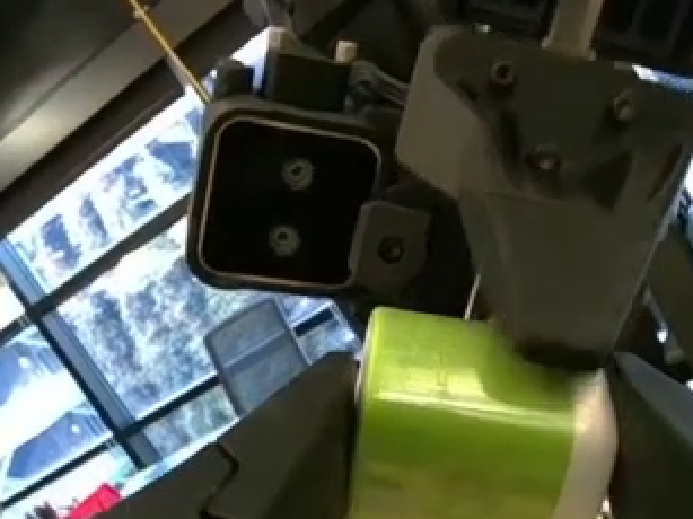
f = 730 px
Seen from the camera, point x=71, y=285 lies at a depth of 3.99 m.
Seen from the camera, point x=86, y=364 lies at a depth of 4.07 m.
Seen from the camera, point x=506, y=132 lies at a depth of 0.14 m.
